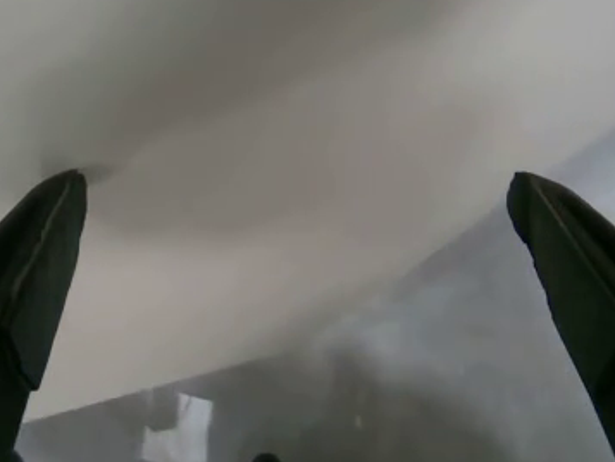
**Question:** When you look at this photo, can you tell me which of the two, the spot at pixel x=283, y=449 or the spot at pixel x=590, y=440, is positioned farther away from the camera that took it?
**Answer:** The spot at pixel x=283, y=449

**Question:** From this vantage point, how far off is the spot at pixel x=338, y=400?
**Answer:** 25.5in

**Question:** what is distance of the spot at pixel x=421, y=288 to the camera
**Answer:** 23.8in

**Question:** In this picture, how far from the camera is the spot at pixel x=486, y=338?
**Answer:** 23.0in

**Question:** Give the depth of the spot at pixel x=457, y=349 relative to the camera.
**Answer:** 23.4in

